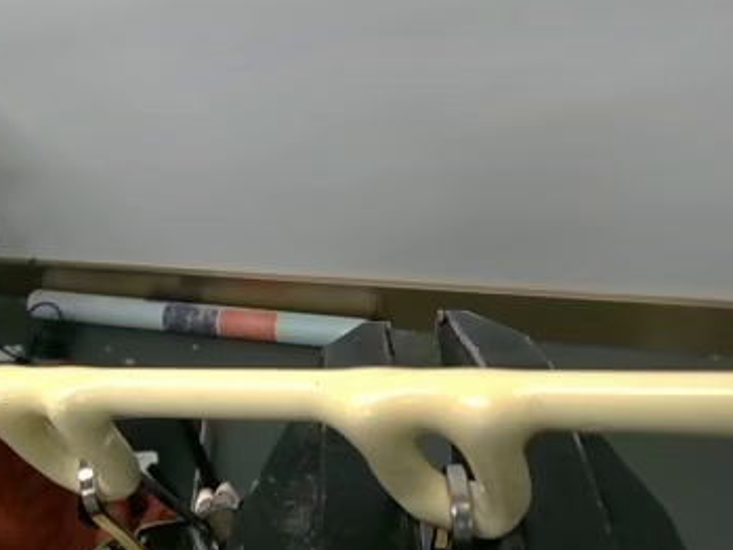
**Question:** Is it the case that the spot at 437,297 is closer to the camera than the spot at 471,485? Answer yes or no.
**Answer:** No

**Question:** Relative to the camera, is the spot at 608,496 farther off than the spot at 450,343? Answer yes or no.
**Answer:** No

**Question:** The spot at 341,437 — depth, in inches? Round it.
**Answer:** Close to 3 inches.

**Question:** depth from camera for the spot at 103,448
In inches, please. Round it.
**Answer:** It's roughly 3 inches from the lens.

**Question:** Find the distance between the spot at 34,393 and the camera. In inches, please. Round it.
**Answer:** 3 inches from the camera.

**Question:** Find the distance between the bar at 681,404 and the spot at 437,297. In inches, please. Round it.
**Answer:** My estimate is 41 inches.

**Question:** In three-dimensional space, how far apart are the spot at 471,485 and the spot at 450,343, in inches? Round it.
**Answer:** 1 inch or so.

